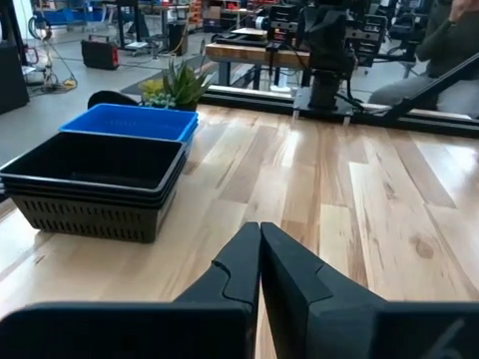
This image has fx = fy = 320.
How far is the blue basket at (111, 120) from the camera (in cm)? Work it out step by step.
Real span ≈ 16.4 cm
Edges: (81, 114), (194, 131)
Span in the image = sqrt((194 - 81)^2 + (131 - 114)^2) = 114 px
Depth = focal length * real span / span in the image = 320 * 16.4 / 114 = 46.0 cm
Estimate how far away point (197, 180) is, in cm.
45.2
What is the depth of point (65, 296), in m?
0.276
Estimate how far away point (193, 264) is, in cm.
31.4
